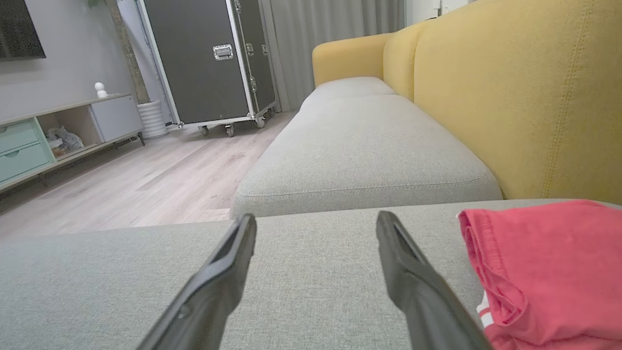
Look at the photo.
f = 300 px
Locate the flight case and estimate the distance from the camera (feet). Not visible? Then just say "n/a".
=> (198,47), 8.1 feet
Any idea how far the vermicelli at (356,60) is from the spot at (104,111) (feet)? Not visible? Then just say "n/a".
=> n/a
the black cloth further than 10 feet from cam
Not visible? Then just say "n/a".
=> n/a
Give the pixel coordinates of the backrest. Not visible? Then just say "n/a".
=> (560,77)
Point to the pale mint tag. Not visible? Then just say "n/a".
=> n/a
